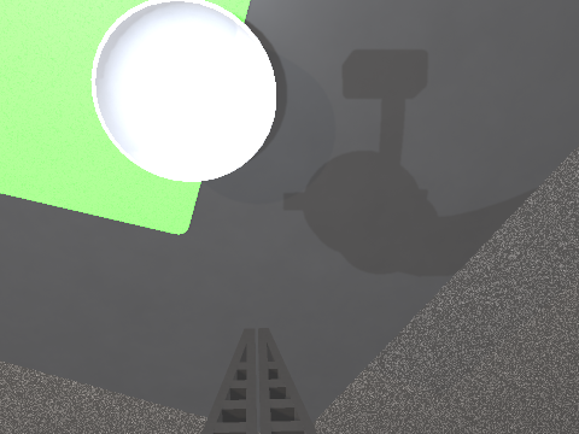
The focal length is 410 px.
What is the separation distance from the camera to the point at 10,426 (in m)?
1.77

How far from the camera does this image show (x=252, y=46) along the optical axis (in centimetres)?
32.9

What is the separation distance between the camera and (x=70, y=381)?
65.41 inches

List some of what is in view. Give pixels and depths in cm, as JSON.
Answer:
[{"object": "bowl", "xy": [183, 89], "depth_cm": 37.6}]

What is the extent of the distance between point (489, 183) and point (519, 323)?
1.51 m

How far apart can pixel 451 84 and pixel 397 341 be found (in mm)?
1479

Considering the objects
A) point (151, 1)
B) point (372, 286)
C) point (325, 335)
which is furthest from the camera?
point (325, 335)

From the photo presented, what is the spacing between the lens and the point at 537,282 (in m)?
1.62

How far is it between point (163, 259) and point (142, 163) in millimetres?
161

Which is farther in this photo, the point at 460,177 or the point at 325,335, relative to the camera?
the point at 325,335

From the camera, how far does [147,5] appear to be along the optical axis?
28.9 centimetres

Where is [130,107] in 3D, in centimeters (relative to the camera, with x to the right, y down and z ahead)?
(-14.2, -9.8, 36.0)

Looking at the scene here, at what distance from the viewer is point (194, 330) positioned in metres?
0.54

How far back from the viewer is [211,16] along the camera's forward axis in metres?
0.32

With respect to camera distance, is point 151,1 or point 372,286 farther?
point 372,286

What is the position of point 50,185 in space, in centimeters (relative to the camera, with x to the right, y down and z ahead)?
(-25.0, -3.3, 41.3)

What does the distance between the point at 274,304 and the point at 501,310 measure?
1.44m

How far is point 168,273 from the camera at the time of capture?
0.49m
